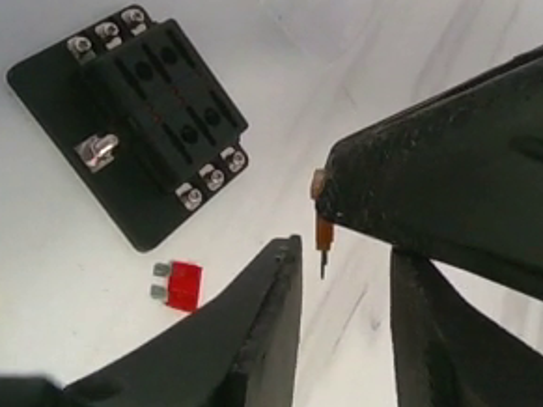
How much more distant from the viewpoint is the spot at (71, 366) than the spot at (237, 351)? No need to be exact. Write numbers in words. seventeen centimetres
The spot at (125, 165) is how far from the camera? No need to be exact. Write numbers in words. twenty-nine centimetres
What is the depth value of the spot at (318, 290)? No need to be exact. Write numbers in words. thirty-four centimetres
For my depth test, please say which of the spot at (62, 303) and the spot at (463, 312) is the farther object. the spot at (62, 303)
From the camera, how far is the spot at (101, 348)? No need to be exact. Write numbers in words. twenty-seven centimetres
How much distance lies between the spot at (237, 351) and the spot at (125, 165), point to point? No need to be exact. Write numbers in words. twenty-one centimetres
distance from the spot at (463, 312) to the spot at (71, 366)? No need to be exact. Write numbers in words. nineteen centimetres
